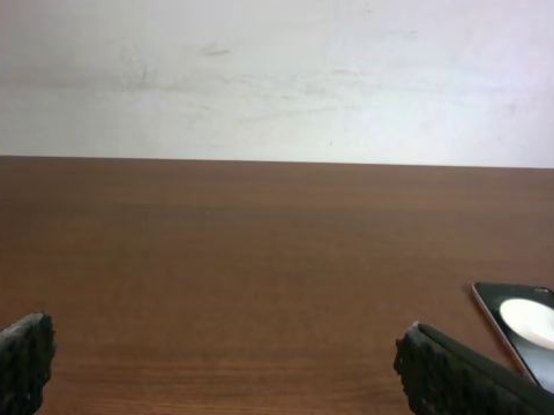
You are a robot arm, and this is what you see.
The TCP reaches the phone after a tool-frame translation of 25.3 centimeters to the right, 15.3 centimeters down and 15.0 centimeters forward.
